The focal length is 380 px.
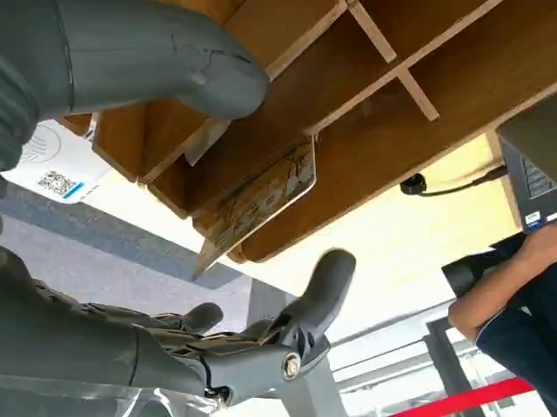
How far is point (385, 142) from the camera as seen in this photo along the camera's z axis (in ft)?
0.47

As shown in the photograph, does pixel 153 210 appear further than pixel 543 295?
No

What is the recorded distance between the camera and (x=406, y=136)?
13.7cm

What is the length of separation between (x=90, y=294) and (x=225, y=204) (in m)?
2.03

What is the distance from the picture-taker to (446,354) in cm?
278.1

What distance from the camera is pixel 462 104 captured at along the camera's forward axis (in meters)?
0.13

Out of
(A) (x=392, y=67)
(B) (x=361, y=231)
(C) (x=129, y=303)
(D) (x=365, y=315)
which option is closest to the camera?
(A) (x=392, y=67)

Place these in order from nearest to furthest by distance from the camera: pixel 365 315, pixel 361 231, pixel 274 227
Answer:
1. pixel 274 227
2. pixel 361 231
3. pixel 365 315

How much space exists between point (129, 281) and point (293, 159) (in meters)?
1.92

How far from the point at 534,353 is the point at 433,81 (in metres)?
0.70

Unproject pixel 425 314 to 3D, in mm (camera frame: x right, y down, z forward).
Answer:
(1130, 827, 2951)

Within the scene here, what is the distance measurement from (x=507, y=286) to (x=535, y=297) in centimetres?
7.8

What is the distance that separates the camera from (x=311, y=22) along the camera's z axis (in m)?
0.12

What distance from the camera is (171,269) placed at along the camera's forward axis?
5.997 ft

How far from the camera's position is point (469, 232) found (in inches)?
19.29

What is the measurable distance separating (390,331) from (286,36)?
325.1cm

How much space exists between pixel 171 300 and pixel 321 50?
6.954 ft

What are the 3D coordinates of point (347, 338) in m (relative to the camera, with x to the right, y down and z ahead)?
(0.572, 1.086, 3.152)

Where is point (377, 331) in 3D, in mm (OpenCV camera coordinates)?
(806, 1012, 3115)

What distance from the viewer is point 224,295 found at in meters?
2.16

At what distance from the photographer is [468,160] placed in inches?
14.40

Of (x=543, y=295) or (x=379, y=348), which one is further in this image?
(x=379, y=348)

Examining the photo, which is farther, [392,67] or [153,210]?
[153,210]
